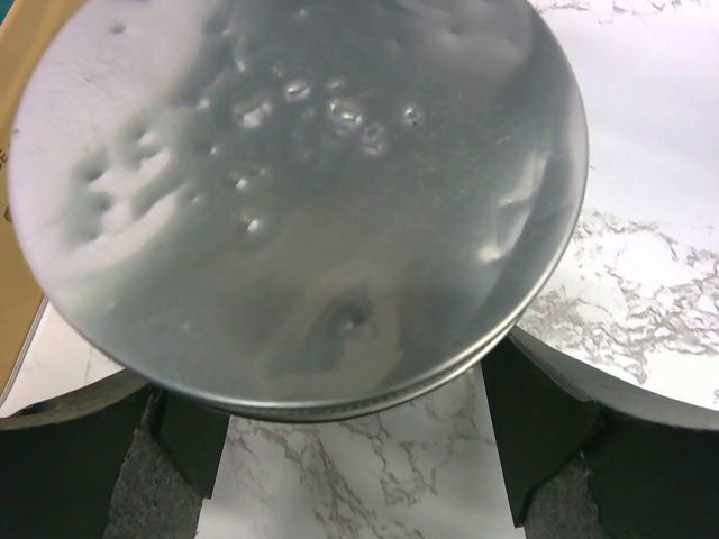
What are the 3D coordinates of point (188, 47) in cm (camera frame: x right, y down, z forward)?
(-2.7, -3.5, 6.7)

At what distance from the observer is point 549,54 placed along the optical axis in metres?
0.066

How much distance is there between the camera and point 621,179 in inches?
6.52

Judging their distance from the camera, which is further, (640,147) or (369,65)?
(640,147)

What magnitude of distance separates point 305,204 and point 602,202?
143mm

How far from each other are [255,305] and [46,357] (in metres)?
0.158

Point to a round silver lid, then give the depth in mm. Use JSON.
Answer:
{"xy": [293, 191], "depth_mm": 61}

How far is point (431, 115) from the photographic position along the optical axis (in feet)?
0.210

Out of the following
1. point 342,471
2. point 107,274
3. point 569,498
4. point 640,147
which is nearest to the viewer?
point 107,274

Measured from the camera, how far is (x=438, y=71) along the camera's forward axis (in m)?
0.066

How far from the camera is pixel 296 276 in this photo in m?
0.058

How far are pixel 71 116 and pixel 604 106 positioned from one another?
184 millimetres

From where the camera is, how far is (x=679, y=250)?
0.155 metres

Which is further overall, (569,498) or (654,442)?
(569,498)

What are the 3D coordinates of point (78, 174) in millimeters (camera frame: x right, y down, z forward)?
(-41, -14, 61)

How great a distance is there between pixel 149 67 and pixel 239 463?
12.7 centimetres

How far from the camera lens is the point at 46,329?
0.173 metres

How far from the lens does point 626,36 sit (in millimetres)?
185
